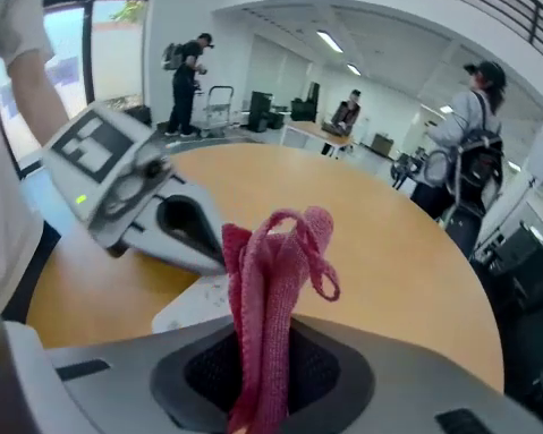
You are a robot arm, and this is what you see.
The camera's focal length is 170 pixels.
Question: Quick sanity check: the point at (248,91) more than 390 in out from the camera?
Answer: nope

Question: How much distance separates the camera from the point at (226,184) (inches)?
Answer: approx. 14.6 in

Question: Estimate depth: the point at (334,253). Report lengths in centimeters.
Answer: approx. 28.2 cm

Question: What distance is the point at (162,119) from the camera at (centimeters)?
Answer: approx. 317.1 cm

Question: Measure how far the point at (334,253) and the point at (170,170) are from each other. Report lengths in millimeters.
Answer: approx. 272 mm

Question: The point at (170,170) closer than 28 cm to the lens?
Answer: yep

